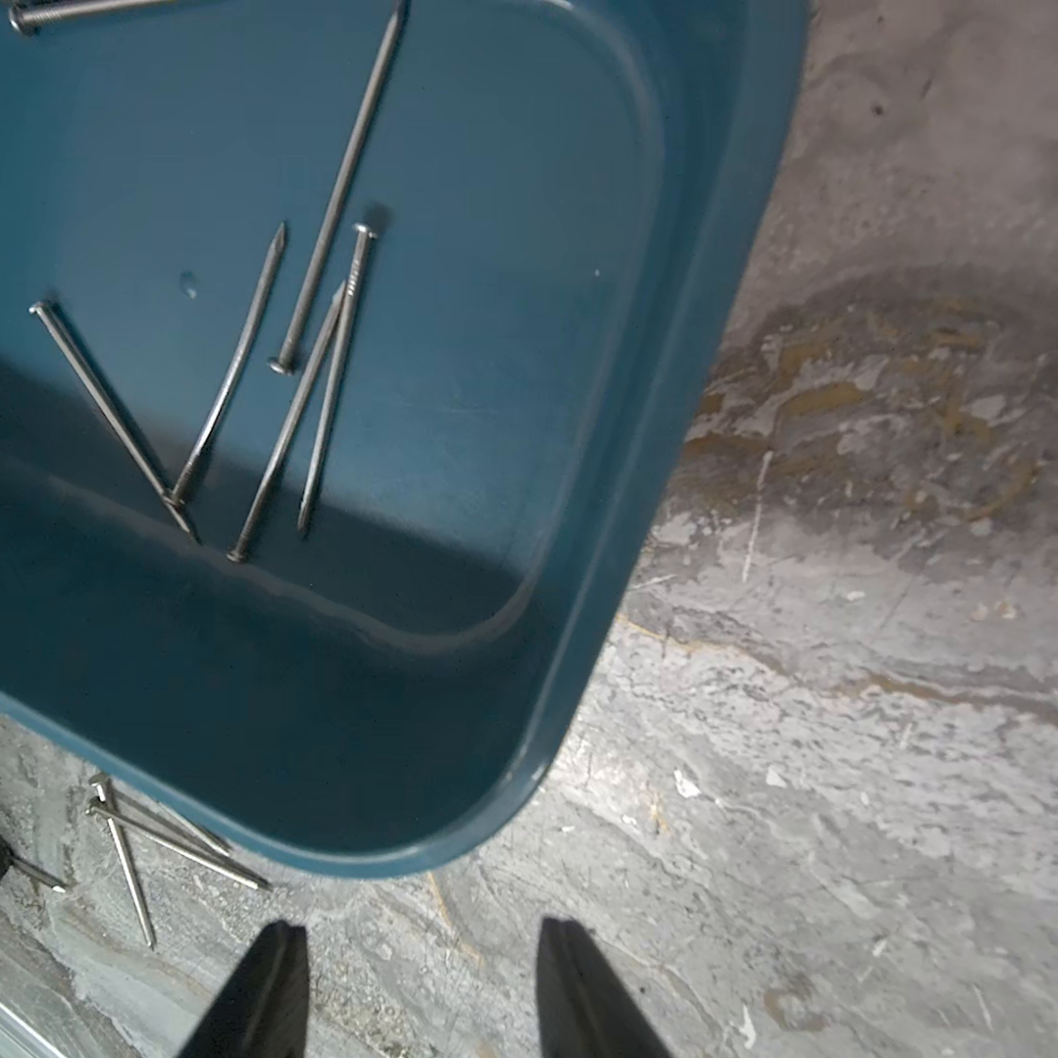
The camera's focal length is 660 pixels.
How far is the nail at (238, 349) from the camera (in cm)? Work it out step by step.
Real size ≈ 7.8 cm
Opposite edges: (178, 504), (286, 231)
Size in pixels = √((286 - 178)² + (504 - 231)²) = 294 px
Distance = focal length × real size / size in pixels = 660 × 7.8 / 294 = 17.5 cm
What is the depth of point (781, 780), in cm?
16.2
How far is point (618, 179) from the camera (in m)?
0.136
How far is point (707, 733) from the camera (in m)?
0.166
